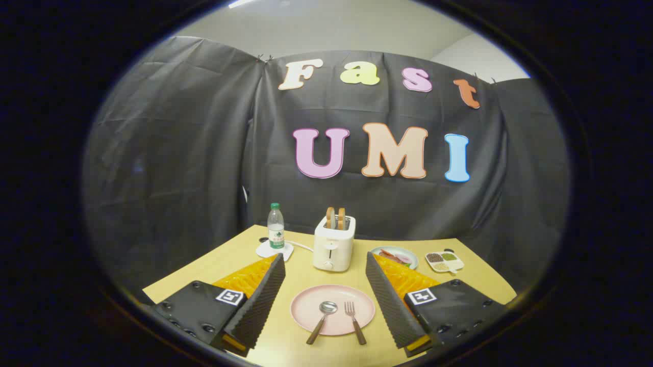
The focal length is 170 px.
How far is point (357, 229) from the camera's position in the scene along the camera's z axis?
0.893 meters

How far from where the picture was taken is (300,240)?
722 mm

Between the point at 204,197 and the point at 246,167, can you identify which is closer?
the point at 204,197

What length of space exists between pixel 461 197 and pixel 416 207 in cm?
30.1

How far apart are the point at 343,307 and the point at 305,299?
0.334 ft

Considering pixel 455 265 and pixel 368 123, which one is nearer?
pixel 455 265

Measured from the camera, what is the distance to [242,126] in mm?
798

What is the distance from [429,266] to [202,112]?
131.5 centimetres

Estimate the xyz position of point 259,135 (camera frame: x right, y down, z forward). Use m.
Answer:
(-0.398, -0.357, 0.849)

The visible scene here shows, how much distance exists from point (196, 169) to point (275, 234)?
0.562m

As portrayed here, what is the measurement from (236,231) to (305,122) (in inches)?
33.07

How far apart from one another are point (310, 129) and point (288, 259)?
29.10 inches

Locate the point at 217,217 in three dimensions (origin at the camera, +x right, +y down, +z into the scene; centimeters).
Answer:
(-62.5, 17.2, 77.2)

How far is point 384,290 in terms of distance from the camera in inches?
3.34

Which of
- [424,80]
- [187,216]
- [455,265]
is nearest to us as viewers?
[455,265]

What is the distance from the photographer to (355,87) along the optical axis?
76.7cm

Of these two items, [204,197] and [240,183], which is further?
[240,183]

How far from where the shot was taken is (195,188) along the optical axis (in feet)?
2.119

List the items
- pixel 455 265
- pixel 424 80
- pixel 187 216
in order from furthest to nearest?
pixel 424 80, pixel 187 216, pixel 455 265

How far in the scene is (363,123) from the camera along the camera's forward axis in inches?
31.36

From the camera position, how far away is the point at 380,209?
856mm

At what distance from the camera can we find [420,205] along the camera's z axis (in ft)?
2.657

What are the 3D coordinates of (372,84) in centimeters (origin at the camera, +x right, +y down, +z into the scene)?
(24.5, -69.2, 74.9)
